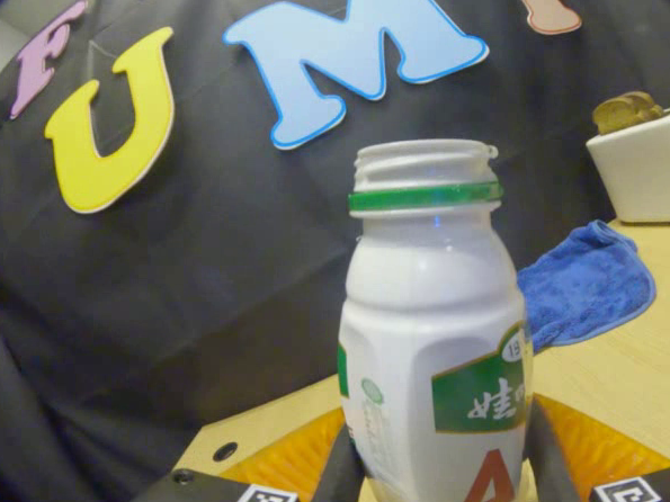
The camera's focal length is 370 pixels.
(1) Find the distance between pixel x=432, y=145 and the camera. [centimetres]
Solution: Close to 8.2 centimetres.
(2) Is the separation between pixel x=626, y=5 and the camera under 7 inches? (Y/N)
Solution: N.
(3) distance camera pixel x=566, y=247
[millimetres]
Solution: 405 millimetres or so.
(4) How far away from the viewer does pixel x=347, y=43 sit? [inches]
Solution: Looks like 19.5 inches.
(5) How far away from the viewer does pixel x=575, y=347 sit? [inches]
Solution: It's about 10.9 inches away.
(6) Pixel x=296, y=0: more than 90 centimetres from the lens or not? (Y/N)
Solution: N.
